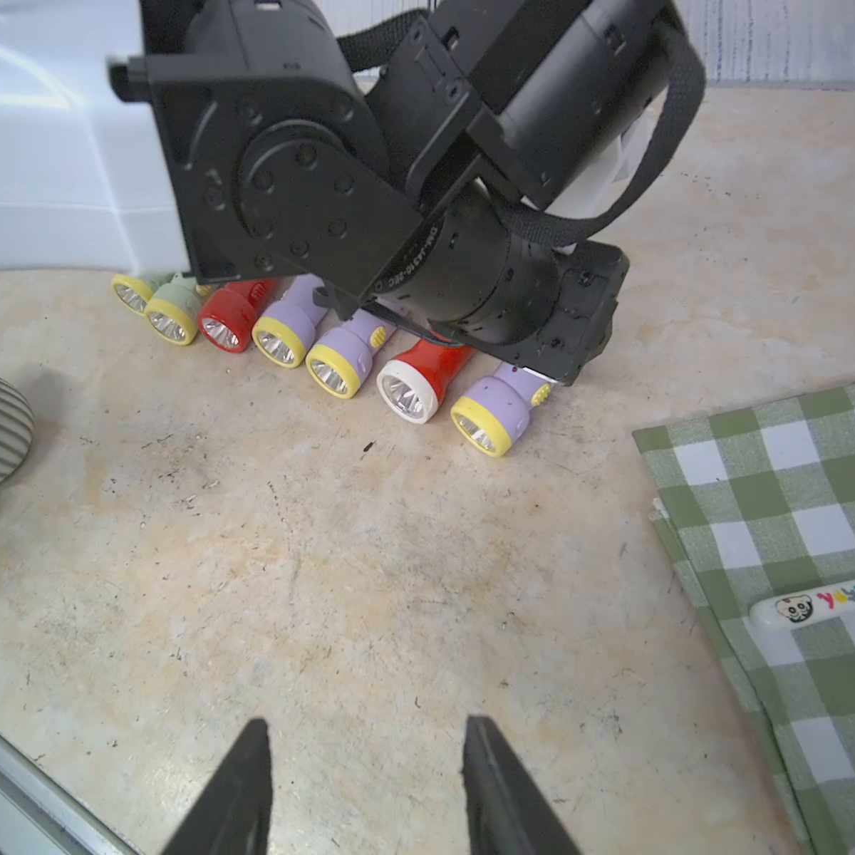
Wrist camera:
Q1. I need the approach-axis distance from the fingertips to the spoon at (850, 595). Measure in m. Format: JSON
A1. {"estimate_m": 0.118}

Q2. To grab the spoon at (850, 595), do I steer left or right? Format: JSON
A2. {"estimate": "right"}

